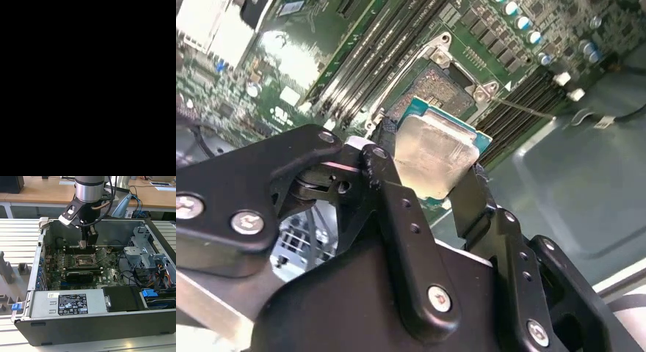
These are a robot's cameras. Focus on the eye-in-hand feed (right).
The estimated depth of the cpu at (x=435, y=155) from the camera is 0.143 m.
The depth at pixel (x=243, y=95) is 0.237 m.
The 3D distance between pixel (x=570, y=201) and the cpu at (x=435, y=155) comes to 0.121 m.
